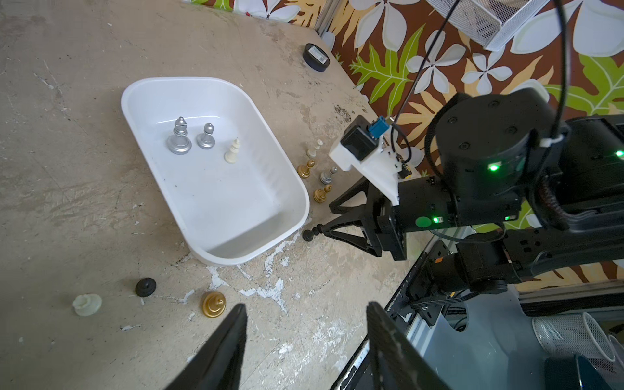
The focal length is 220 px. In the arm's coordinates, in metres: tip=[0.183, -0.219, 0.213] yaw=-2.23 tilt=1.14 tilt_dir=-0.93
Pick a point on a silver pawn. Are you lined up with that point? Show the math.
Silver pawn: pixel (204, 138)
Spot straight below the gripper: (219, 337)
Offset right in the image: about -0.076 m
Offset up in the image: about 0.237 m
Image right, in the arm's axes = (cos(yaw), sin(yaw)) = (cos(-2.23), sin(-2.23)) = (-0.612, -0.790)
Image up, in the arm's axes = (-sin(yaw), cos(yaw)) = (0.790, -0.612)
Move = offset right * image right + offset up * image up = -0.076 * (-0.612, -0.790) + 0.237 * (0.790, -0.612) = (0.234, -0.085) m
Goal = tip + move = (0.183, -0.219) + (0.234, -0.085) = (0.417, -0.304) m
Length of the move = sqrt(0.234^2 + (-0.085)^2) = 0.249 m
Lined up (within 0.02 m)? 0.249 >= 0.02, so no
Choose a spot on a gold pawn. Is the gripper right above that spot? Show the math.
Gold pawn: pixel (319, 197)
Spot straight below the gripper: (219, 337)
Offset right in the image: about 0.129 m
Offset up in the image: about 0.205 m
Image right, in the arm's axes = (cos(yaw), sin(yaw)) = (cos(-2.23), sin(-2.23)) = (-0.612, -0.790)
Image up, in the arm's axes = (-sin(yaw), cos(yaw)) = (0.790, -0.612)
Move = offset right * image right + offset up * image up = 0.129 * (-0.612, -0.790) + 0.205 * (0.790, -0.612) = (0.083, -0.227) m
Goal = tip + move = (0.183, -0.219) + (0.083, -0.227) = (0.266, -0.446) m
Length of the move = sqrt(0.083^2 + (-0.227)^2) = 0.242 m
Lined up (within 0.02 m)? 0.242 >= 0.02, so no
